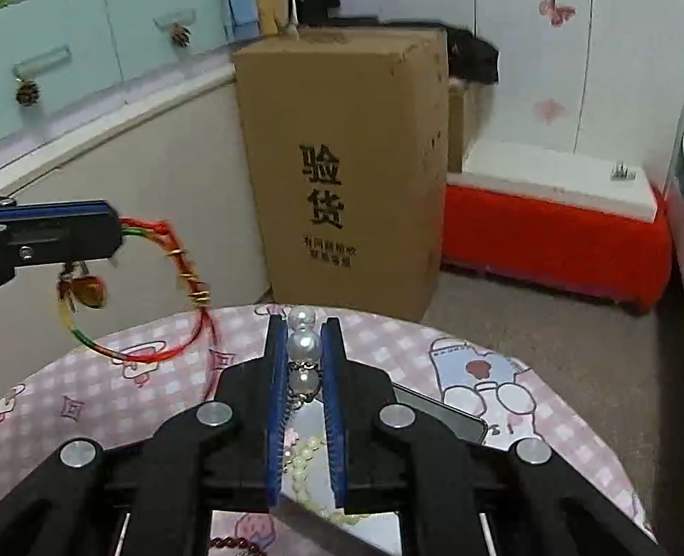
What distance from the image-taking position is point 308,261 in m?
1.202

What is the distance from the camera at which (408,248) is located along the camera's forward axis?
3.443 ft

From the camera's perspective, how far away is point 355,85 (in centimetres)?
82.5

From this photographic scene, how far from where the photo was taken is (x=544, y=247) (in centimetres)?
123.4

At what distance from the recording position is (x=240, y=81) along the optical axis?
939 mm

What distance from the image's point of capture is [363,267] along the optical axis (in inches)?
44.61

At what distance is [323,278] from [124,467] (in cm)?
114.5

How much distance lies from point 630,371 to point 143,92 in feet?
4.914

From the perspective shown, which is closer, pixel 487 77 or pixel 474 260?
pixel 487 77

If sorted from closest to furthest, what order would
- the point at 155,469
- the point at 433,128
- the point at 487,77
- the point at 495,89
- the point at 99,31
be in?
the point at 155,469, the point at 99,31, the point at 433,128, the point at 487,77, the point at 495,89

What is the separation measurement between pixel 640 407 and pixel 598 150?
846 mm

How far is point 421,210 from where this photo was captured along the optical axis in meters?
1.031

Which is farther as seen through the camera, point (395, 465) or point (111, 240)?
point (111, 240)

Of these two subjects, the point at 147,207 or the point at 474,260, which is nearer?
the point at 147,207

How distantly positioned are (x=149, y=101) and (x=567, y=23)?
1.242 meters

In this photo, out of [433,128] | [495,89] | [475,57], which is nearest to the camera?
[433,128]

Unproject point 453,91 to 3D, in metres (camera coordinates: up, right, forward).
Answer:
(0.502, 0.318, 1.112)

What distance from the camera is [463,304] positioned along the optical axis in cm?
138.2

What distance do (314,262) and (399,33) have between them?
627 mm

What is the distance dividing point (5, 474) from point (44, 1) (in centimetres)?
79.0

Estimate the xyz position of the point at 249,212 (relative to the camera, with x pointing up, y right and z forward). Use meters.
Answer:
(0.177, -0.250, 1.171)

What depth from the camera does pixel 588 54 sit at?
3.674 ft

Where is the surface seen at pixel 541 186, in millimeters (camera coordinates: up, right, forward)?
(249, 589, 1180)
